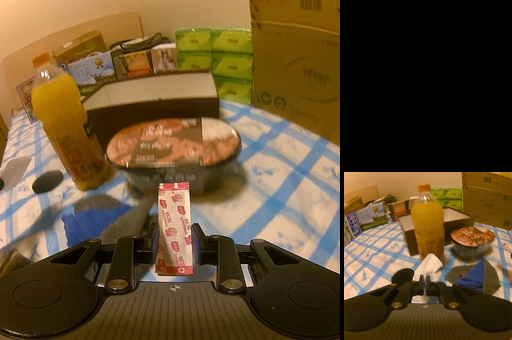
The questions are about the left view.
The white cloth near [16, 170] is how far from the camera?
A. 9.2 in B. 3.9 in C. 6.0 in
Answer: A
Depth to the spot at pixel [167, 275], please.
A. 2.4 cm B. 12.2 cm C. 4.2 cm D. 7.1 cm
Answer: B
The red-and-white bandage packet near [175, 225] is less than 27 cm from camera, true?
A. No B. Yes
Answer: B
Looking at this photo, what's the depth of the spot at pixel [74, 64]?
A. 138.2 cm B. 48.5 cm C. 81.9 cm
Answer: C
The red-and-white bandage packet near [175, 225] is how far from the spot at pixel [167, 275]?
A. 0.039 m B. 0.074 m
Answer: A
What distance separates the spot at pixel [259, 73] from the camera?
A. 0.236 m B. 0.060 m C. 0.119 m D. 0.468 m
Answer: D
